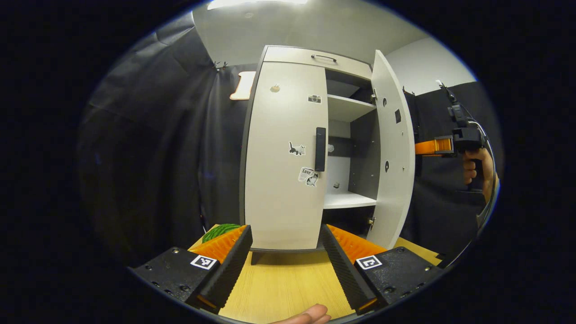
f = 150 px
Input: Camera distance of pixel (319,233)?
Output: about 43.1 cm
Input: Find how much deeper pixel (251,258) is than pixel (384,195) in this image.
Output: about 6.6 cm
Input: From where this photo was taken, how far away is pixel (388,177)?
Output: about 41.3 cm
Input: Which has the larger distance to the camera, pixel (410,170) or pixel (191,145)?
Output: pixel (191,145)
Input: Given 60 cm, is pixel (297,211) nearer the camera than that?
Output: yes
